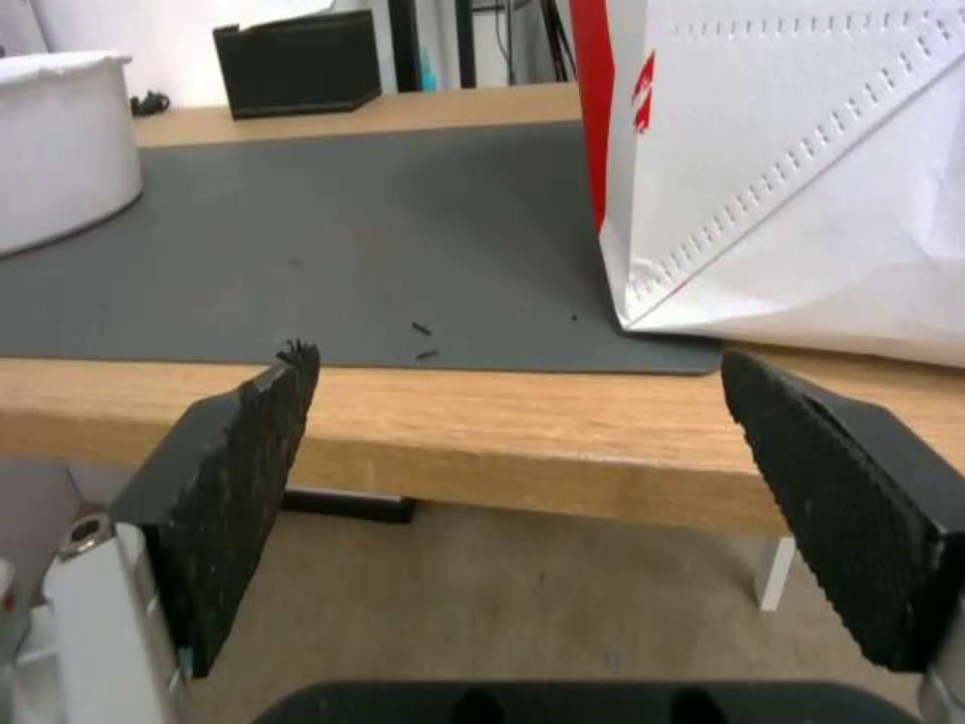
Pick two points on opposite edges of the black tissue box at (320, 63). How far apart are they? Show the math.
True size ~ 23.0 cm
Opposite edges: (222, 75), (377, 57)
Size in the image = sqrt((377 - 222)**2 + (75 - 57)**2) = 156 px
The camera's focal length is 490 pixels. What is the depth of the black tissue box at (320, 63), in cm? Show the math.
Distance from the camera = focal length * true size / size in the image = 490 * 23.0 / 156 = 72.2 cm
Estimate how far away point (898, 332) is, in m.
0.20
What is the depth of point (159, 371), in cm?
27.3
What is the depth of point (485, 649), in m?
1.02
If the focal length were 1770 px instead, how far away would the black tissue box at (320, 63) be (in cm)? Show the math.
Distance from the camera = focal length * true size / size in the image = 1770 * 23.0 / 156 = 261.0 cm
